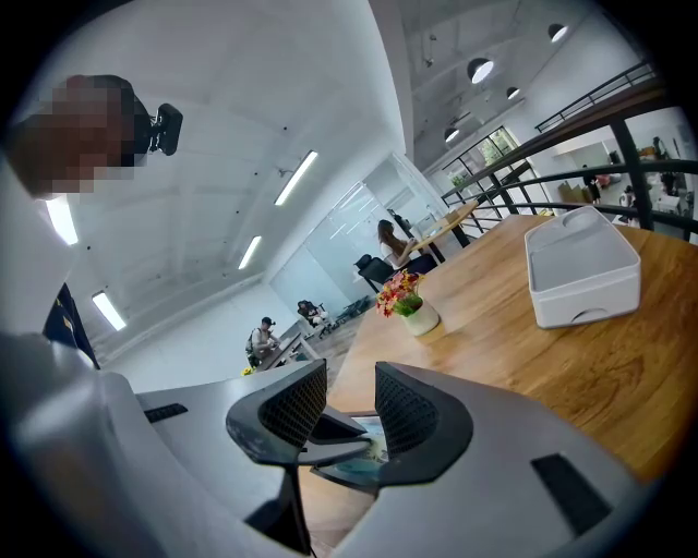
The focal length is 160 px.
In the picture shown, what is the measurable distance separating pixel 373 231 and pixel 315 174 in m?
1.852

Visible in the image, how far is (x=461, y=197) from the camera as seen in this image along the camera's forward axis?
2161 millimetres

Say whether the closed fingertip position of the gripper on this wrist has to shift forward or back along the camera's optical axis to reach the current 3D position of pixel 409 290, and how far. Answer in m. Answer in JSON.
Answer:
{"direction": "forward", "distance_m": 0.344}

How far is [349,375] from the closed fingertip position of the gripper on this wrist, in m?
0.529

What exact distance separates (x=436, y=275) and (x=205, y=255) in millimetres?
4988

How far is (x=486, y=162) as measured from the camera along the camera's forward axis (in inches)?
147.24

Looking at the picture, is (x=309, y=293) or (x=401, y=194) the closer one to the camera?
(x=401, y=194)

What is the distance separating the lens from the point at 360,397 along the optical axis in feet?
1.335

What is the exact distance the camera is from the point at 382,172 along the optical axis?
10.649ft

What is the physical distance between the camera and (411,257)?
7.353 feet

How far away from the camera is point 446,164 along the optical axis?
13.340 ft

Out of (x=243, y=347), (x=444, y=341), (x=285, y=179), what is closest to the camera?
(x=444, y=341)

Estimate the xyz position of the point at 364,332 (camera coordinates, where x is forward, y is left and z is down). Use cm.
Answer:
(78.7, -6.8, 26.6)

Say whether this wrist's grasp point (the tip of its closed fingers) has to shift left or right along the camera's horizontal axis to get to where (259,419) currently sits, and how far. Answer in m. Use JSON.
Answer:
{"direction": "left", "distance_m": 0.027}

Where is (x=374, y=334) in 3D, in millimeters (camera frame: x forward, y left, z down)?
(704, -105, 244)

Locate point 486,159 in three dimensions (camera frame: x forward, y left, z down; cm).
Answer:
(366.5, -435.0, -382.7)

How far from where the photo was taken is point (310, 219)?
151.28 inches

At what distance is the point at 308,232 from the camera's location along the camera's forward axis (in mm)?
3997

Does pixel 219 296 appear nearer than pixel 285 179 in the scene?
No

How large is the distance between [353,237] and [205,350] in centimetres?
461.7

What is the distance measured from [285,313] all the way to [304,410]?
17.797 ft

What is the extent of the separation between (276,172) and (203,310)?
392.6 centimetres

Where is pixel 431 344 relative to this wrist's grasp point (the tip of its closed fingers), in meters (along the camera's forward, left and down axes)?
(0.293, -0.223, 0.124)

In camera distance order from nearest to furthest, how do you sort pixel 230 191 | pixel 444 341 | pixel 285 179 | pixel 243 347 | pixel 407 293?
pixel 444 341 < pixel 407 293 < pixel 230 191 < pixel 285 179 < pixel 243 347

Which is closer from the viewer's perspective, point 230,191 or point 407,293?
point 407,293

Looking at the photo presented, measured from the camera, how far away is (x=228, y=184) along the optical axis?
7.846 ft

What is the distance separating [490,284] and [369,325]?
1.915 ft
